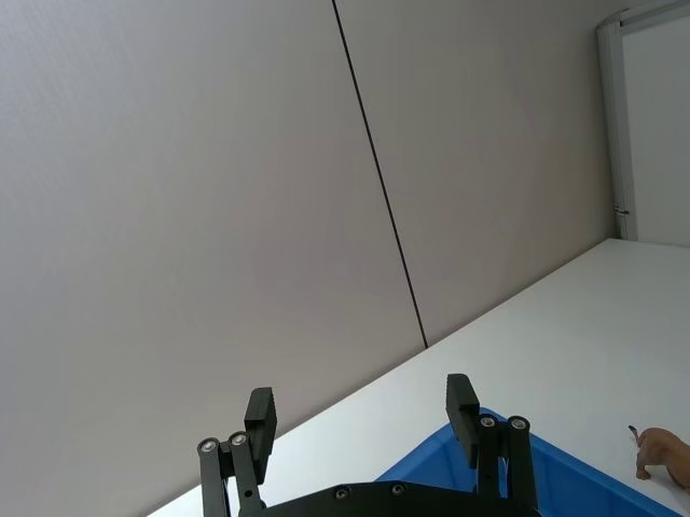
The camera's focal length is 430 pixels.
* **the point at (x=98, y=19) range from camera:** 38.3 centimeters
* **the point at (x=425, y=67) range from camera:** 54.8 centimeters
* **depth at the point at (x=454, y=340):** 61.5 centimeters
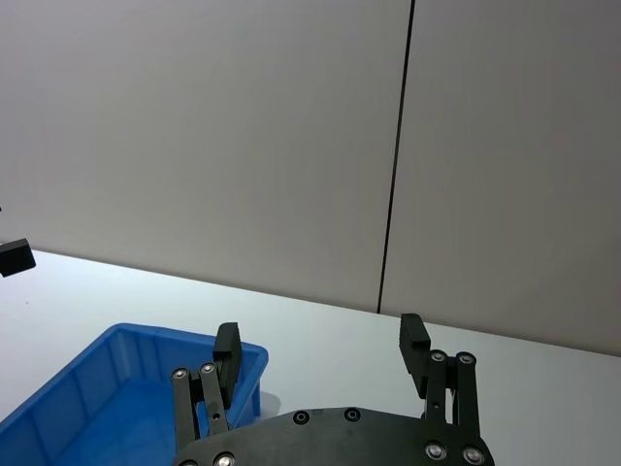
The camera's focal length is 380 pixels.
* **the point at (x=158, y=314) range from camera:** 55.7 centimeters
* **the point at (x=611, y=201) range from camera:** 43.3 centimeters
* **depth at the point at (x=454, y=199):** 48.6 centimeters
